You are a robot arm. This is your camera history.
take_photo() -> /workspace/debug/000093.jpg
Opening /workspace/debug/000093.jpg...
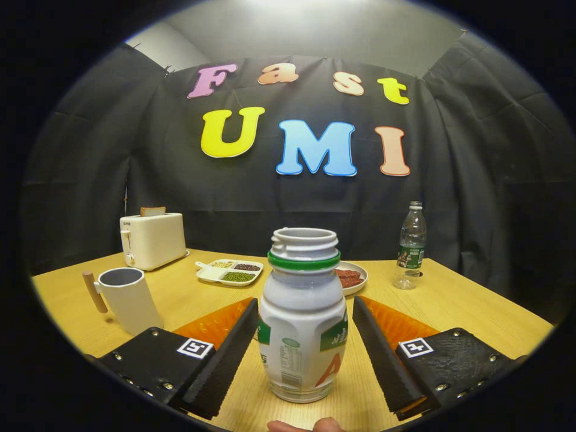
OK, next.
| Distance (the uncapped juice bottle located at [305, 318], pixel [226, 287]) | 38.0 centimeters |
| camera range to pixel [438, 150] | 71.8 centimeters |
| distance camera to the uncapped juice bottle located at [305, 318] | 8.0 centimeters |
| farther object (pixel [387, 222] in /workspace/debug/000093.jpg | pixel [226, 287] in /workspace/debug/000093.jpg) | Pixel [387, 222] in /workspace/debug/000093.jpg |
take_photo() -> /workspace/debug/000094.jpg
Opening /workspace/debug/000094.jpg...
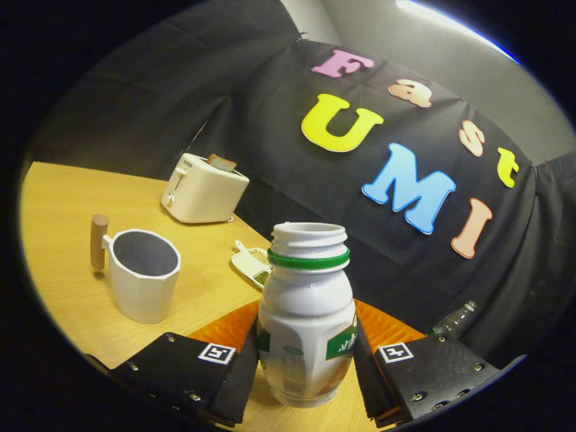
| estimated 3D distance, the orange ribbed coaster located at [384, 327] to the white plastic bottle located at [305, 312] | 5.2 centimeters |
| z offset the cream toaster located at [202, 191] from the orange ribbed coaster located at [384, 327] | 35.7 centimeters |
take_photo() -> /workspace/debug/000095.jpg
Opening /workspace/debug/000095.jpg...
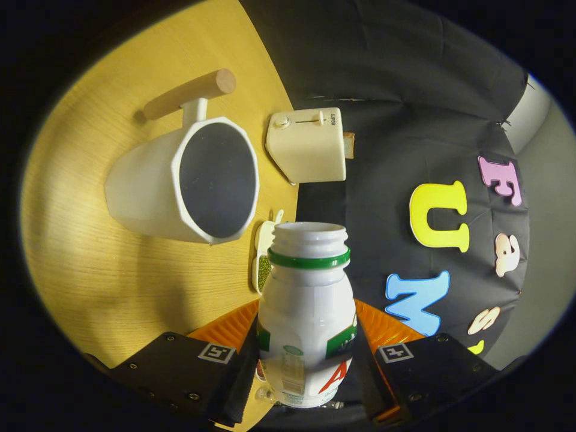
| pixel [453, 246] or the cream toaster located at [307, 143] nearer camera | The cream toaster located at [307, 143] |
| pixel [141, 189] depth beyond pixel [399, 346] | 2.7 centimeters |
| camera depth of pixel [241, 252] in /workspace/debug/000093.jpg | 78.7 centimeters |
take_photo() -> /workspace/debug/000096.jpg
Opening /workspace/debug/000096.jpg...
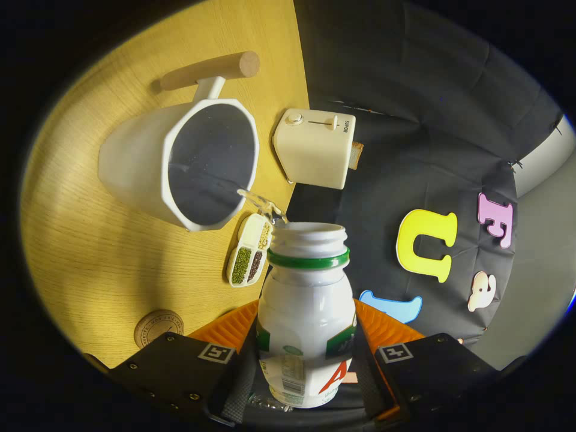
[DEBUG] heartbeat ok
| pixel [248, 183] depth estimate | 13.0 centimeters |
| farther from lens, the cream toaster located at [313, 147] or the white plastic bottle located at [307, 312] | The cream toaster |
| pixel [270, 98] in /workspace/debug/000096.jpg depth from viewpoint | 34.1 centimeters |
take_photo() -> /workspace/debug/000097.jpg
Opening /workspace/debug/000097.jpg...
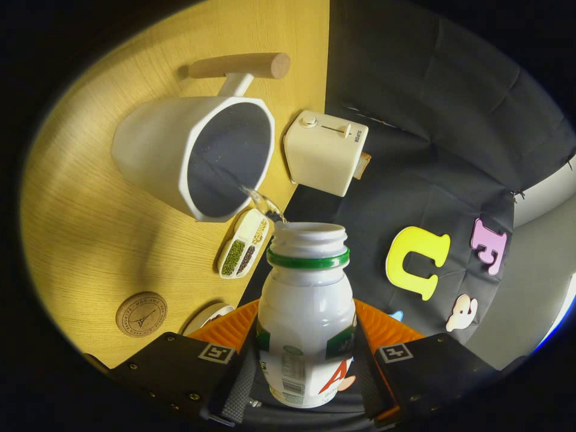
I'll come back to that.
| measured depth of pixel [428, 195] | 67.5 centimeters |
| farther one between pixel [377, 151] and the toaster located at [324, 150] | Pixel [377, 151] |
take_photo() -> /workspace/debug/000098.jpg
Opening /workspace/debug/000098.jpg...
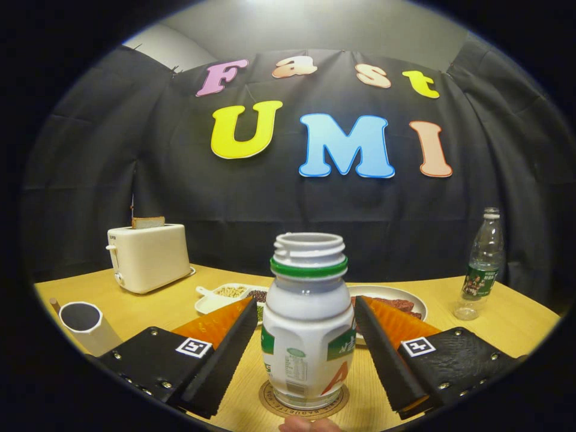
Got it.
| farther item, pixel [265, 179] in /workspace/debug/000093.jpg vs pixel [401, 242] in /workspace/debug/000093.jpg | Pixel [265, 179] in /workspace/debug/000093.jpg |
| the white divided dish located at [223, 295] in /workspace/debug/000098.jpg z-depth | 35.7 centimeters |
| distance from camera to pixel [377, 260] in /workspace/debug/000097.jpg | 63.7 centimeters |
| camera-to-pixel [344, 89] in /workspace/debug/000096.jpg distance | 67.6 centimeters |
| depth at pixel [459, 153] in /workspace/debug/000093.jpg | 67.0 centimeters |
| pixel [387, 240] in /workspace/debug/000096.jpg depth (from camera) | 62.9 centimeters |
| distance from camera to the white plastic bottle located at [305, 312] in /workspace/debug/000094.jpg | 8.0 centimeters |
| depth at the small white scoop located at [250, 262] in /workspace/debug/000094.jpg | 43.9 centimeters |
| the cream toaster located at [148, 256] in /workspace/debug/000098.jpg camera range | 36.4 centimeters |
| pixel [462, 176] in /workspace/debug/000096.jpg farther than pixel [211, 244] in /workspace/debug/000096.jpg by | 34.0 centimeters |
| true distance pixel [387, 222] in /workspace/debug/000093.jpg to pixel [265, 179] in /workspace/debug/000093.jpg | 54.9 centimeters |
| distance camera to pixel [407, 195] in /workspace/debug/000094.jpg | 62.0 centimeters |
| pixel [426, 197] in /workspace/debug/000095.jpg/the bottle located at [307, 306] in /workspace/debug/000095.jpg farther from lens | Pixel [426, 197] in /workspace/debug/000095.jpg |
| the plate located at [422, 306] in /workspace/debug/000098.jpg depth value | 25.0 centimeters |
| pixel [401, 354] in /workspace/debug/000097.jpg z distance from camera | 5.3 centimeters |
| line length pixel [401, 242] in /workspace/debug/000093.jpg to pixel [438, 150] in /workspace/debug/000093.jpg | 73.8 centimeters |
